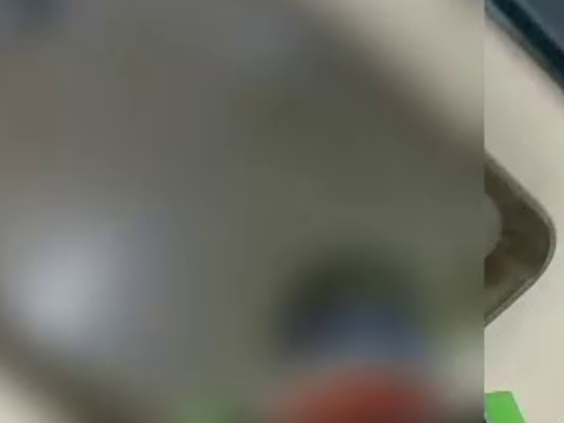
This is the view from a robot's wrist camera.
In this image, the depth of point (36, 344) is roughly 420 millimeters.
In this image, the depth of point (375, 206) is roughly 366 millimeters.
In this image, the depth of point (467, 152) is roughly 352 millimeters.
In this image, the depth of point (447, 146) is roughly 352 millimeters.
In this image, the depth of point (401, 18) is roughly 330 millimeters.
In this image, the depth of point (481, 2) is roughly 324 millimeters.
